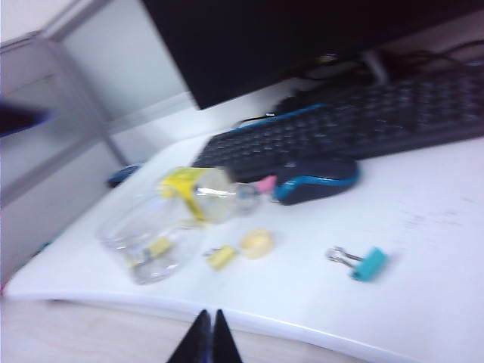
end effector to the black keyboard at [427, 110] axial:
29.3cm
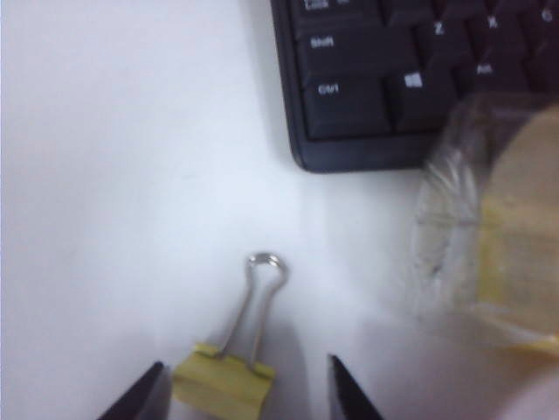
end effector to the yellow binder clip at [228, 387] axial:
1.0cm
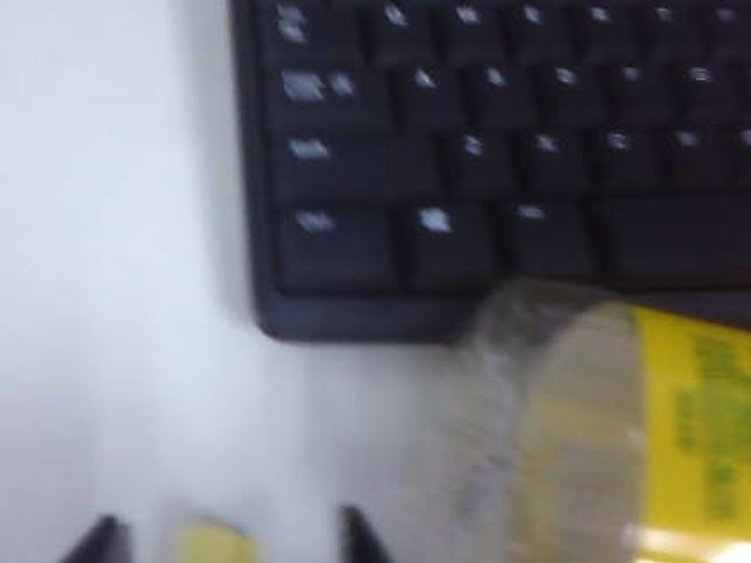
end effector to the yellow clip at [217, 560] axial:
4.2cm
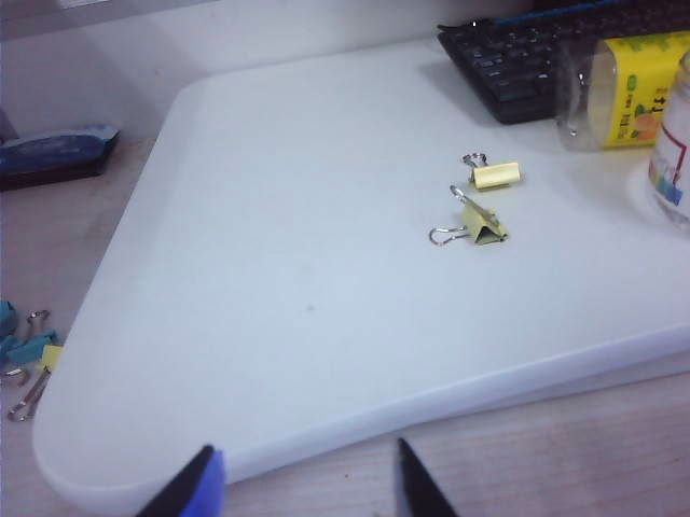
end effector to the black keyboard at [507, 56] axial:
34.0cm
